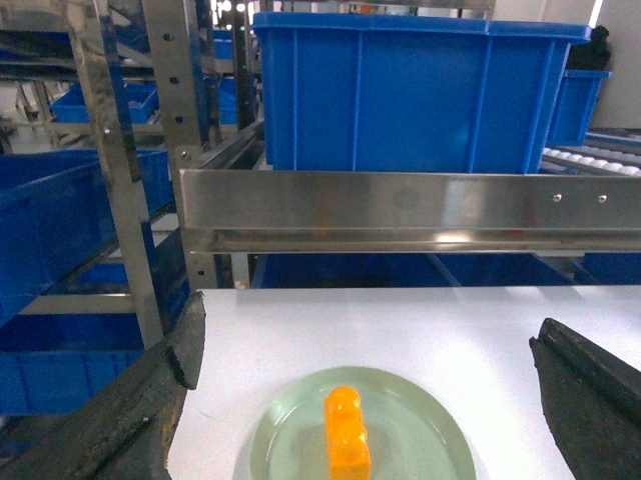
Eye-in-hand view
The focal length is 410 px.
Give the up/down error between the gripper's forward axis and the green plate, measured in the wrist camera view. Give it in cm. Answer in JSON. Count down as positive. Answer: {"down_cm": 26.3}
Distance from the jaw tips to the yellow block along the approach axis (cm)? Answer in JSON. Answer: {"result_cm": 10.7}
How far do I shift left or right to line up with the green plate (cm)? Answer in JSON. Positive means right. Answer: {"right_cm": 7.1}
